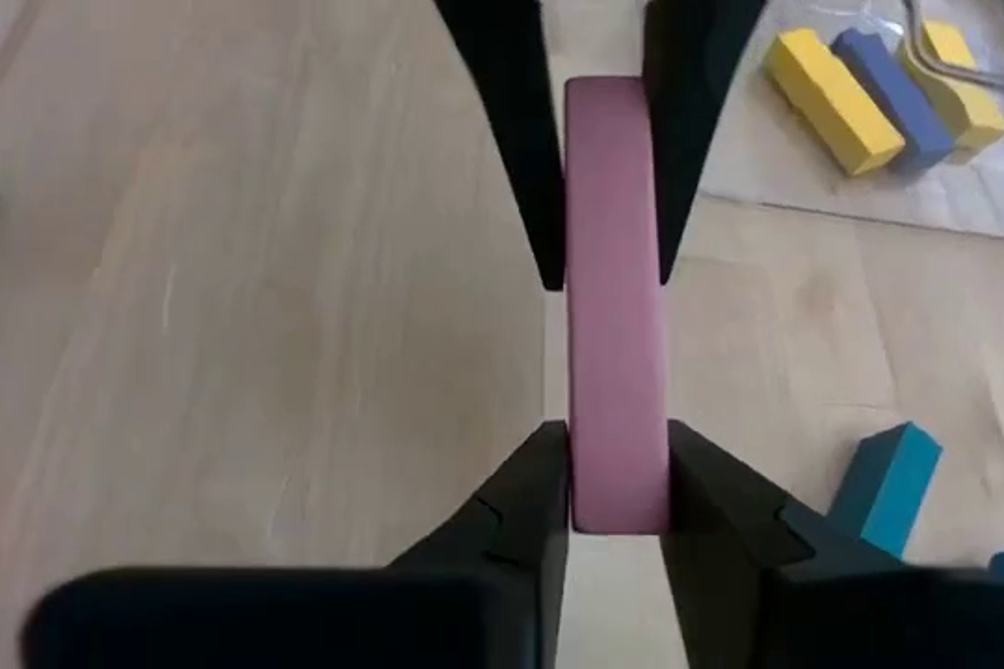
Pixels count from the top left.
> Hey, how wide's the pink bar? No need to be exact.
Approximately 14 millimetres
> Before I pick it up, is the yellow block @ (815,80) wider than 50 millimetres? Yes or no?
No
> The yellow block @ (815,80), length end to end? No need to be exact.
Approximately 78 millimetres
